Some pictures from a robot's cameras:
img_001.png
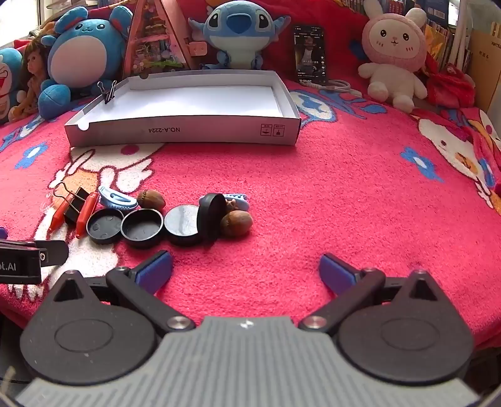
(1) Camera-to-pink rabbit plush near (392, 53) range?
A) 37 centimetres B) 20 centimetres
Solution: A
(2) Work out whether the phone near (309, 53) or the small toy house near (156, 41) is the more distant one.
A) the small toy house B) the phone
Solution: B
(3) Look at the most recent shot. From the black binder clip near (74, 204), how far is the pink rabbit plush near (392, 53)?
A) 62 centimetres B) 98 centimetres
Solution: A
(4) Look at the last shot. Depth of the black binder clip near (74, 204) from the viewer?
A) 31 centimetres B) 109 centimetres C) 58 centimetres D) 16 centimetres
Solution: D
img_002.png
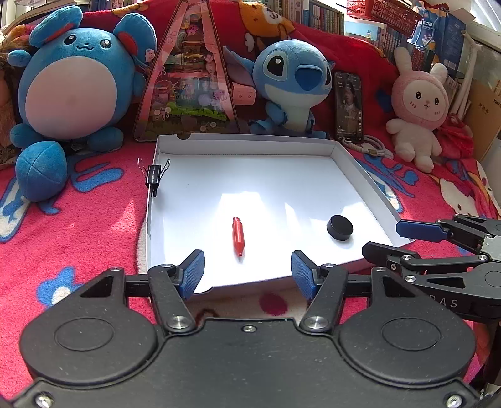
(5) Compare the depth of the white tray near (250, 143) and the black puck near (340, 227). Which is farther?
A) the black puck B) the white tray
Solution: B
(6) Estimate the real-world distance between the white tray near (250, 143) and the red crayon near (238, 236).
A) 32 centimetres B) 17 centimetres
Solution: B
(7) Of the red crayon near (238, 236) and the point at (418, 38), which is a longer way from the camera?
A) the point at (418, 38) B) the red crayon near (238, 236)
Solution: A
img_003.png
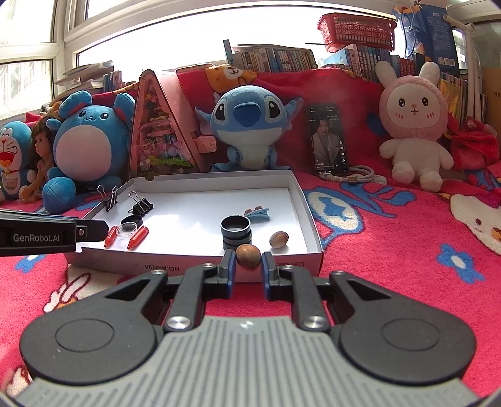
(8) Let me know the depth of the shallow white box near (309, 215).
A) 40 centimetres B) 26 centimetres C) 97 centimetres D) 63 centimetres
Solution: B
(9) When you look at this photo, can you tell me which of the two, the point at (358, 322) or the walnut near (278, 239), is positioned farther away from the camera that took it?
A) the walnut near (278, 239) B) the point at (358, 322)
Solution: A
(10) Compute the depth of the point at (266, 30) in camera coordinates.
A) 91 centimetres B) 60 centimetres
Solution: B
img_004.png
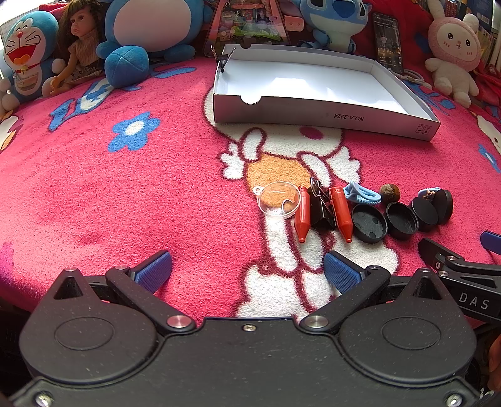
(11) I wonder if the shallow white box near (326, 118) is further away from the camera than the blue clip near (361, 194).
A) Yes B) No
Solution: A
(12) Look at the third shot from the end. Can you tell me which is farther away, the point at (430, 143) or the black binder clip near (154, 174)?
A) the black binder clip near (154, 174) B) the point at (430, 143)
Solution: B
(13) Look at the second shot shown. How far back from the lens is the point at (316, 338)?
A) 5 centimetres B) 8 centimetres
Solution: A
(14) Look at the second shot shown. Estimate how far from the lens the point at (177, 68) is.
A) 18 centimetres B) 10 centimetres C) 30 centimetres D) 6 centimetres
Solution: C
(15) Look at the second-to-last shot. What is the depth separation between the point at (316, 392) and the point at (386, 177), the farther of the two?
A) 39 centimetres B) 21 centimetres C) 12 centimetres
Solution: A
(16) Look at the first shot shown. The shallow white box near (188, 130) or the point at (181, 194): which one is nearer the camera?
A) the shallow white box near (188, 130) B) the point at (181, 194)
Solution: B
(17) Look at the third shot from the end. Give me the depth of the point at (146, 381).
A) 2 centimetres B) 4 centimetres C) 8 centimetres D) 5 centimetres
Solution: B
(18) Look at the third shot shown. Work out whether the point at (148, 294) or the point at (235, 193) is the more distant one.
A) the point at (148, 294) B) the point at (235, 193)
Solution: B
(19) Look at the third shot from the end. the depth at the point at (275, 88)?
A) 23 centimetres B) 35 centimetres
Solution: B
